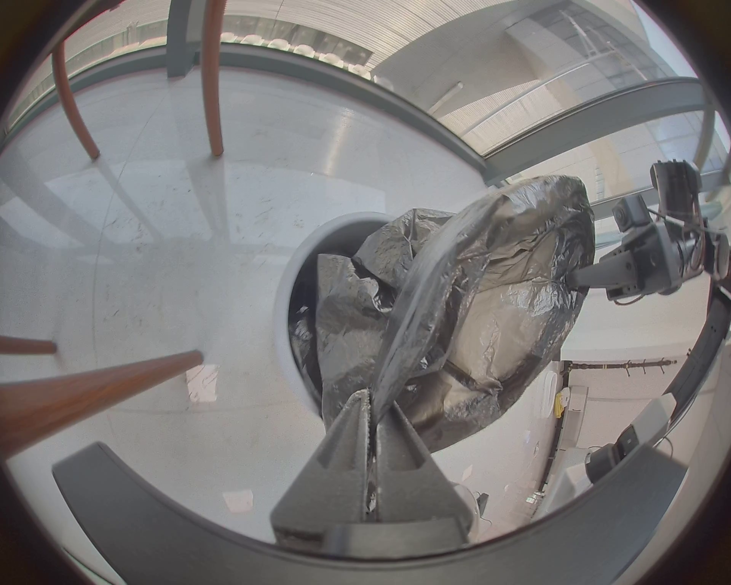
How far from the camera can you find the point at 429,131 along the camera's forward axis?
0.720 m

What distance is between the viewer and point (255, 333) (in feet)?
1.095

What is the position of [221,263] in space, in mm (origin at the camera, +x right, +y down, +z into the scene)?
(-275, -57, 322)

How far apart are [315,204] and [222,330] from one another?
1.140 ft

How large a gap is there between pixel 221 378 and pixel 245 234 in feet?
0.920

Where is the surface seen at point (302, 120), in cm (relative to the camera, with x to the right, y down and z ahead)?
(-19.4, -52.9, 46.9)

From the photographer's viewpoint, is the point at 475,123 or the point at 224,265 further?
the point at 475,123

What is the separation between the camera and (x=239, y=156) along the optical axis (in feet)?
1.194

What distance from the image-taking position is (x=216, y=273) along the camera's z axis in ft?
1.032

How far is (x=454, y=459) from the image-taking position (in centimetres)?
56.2

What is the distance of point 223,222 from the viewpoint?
33.4cm

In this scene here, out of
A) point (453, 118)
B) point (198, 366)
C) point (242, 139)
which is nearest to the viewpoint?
point (198, 366)

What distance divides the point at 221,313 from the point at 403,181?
2.189 feet

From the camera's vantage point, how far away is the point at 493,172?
2.992ft

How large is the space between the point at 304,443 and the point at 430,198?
85.0 cm

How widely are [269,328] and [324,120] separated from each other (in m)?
0.653

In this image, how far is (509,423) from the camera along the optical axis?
0.857m

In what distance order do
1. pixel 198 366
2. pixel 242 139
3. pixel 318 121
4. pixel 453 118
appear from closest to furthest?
pixel 198 366, pixel 242 139, pixel 318 121, pixel 453 118

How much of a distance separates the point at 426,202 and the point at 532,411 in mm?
1724

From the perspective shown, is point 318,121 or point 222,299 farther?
point 318,121

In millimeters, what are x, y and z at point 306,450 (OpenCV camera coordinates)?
(-125, 331, 340)

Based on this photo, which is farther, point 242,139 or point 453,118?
point 453,118

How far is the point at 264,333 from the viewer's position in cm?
34.3
